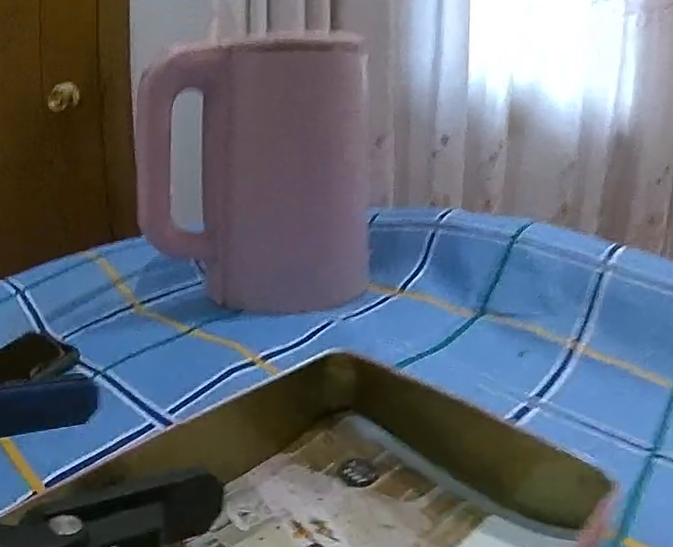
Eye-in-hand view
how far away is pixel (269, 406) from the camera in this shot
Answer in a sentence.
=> The distance between the lens and pixel (269, 406) is 24.1 cm.
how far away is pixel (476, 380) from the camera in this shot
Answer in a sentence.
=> The distance between the lens and pixel (476, 380) is 32.4 cm.
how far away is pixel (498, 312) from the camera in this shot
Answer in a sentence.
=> The distance between the lens and pixel (498, 312) is 40.2 cm.
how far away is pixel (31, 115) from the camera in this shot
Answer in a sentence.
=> The distance between the lens and pixel (31, 115) is 91.7 cm.
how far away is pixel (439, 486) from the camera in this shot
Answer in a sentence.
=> The distance between the lens and pixel (439, 486) is 23.0 cm.
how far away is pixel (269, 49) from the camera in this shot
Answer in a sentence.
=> The distance between the lens and pixel (269, 49) is 37.2 cm.
